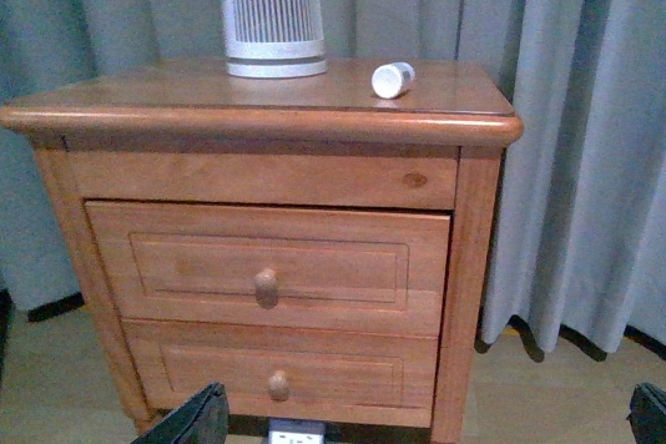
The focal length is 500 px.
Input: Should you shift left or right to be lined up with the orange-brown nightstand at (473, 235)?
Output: right
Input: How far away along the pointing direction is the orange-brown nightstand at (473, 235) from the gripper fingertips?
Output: approx. 0.375 m
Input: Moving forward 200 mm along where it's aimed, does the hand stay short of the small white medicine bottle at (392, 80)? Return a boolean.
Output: true
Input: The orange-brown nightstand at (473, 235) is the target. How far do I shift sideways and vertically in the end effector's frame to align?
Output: right: 0.077 m / down: 0.128 m
